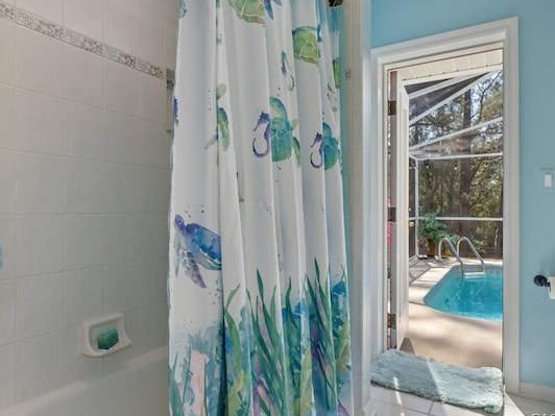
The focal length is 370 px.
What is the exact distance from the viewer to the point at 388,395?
7.09 feet

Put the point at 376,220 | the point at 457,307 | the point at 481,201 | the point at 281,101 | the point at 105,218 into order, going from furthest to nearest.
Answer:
the point at 481,201, the point at 457,307, the point at 376,220, the point at 105,218, the point at 281,101

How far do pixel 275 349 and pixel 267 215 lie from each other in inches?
15.8

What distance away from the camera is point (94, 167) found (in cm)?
145

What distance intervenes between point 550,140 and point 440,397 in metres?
1.56

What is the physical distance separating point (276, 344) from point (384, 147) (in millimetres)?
1944

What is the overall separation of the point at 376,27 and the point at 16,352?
271cm

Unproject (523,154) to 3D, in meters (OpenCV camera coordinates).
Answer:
(1.40, -0.30, 2.12)

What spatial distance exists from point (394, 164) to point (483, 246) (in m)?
4.69

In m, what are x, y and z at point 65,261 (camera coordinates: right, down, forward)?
(-0.78, 0.19, 1.35)

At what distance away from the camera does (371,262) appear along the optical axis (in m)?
2.14

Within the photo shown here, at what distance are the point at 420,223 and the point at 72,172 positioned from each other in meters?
6.81

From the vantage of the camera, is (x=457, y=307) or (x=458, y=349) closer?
(x=458, y=349)

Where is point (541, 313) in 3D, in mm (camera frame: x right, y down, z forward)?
(1482, 590, 2080)

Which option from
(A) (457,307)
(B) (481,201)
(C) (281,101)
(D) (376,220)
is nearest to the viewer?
(C) (281,101)

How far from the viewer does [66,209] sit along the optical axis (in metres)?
1.35

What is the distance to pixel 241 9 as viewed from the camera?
3.55 ft

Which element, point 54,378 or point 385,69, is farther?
point 385,69

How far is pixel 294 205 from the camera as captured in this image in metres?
1.22

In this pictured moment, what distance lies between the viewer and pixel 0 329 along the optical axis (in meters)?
1.17

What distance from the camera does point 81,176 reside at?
1.40m

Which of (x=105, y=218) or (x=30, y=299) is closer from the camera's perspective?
(x=30, y=299)

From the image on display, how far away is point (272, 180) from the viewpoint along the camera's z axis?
1130mm
